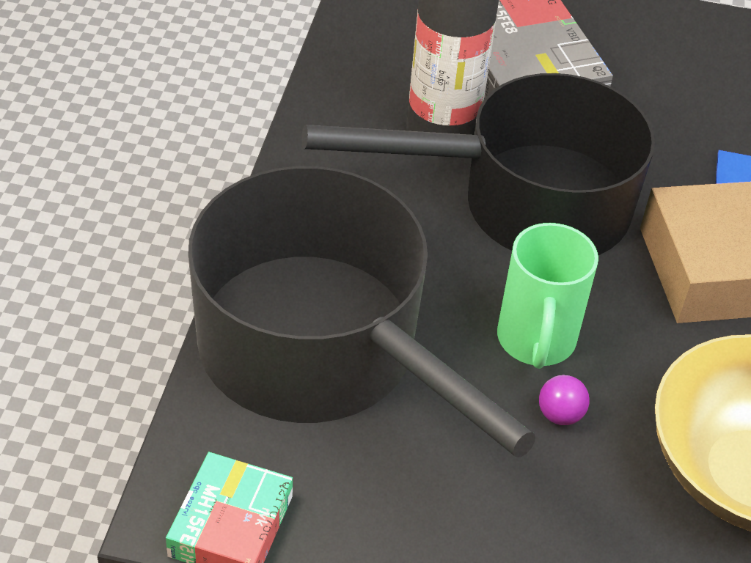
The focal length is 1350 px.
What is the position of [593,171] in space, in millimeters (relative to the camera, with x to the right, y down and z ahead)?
(222, -112, 1381)

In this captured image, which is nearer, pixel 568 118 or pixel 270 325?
pixel 270 325

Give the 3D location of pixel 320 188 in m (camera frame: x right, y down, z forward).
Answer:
(-0.049, -0.083, 1.215)

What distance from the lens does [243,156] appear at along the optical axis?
2420 mm

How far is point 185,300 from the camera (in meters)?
2.183

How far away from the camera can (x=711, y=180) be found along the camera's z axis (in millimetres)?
1389

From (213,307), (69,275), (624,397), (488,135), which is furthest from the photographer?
(69,275)

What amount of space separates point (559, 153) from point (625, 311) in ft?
0.706

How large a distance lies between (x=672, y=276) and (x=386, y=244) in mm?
269

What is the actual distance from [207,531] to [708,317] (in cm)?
51.1

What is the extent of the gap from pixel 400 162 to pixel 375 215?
7.09 inches

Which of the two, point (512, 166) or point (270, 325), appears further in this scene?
point (512, 166)

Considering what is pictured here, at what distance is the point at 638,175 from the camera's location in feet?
4.100

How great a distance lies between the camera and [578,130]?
1382mm

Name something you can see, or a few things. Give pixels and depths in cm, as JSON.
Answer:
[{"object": "mug", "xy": [543, 303], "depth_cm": 115.0}]

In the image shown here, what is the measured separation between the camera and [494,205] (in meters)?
1.283

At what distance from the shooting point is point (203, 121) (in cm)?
247.7

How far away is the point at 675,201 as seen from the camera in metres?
1.282
